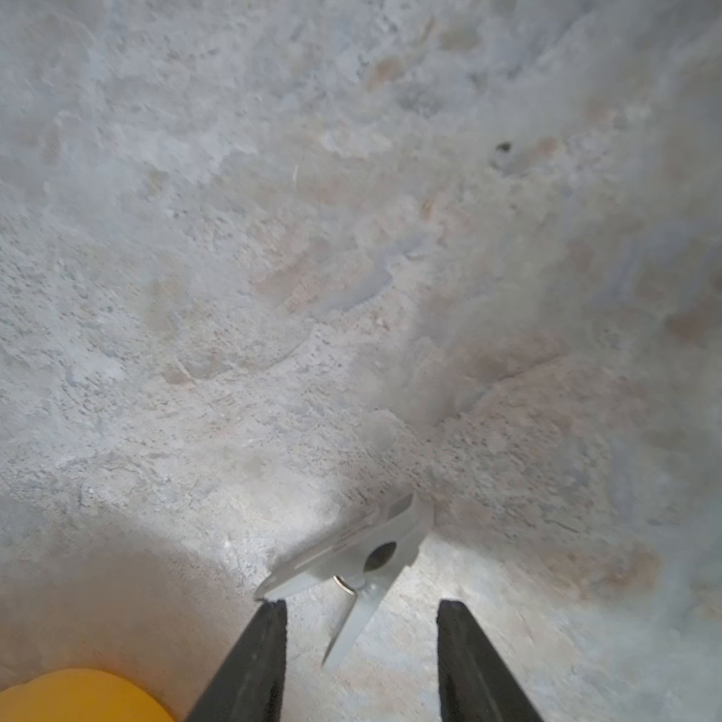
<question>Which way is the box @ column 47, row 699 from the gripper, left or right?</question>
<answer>left</answer>
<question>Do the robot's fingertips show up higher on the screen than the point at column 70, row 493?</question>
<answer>no</answer>
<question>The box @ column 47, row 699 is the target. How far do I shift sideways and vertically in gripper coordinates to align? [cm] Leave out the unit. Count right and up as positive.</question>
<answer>-10.2, -5.5</answer>
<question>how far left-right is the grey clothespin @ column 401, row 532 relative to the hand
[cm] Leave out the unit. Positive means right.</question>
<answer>+1.0</answer>
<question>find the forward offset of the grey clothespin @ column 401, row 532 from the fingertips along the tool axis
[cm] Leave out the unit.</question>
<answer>2.5</answer>
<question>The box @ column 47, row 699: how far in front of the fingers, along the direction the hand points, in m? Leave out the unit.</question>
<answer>0.011</answer>
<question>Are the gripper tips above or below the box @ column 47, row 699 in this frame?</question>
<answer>above</answer>
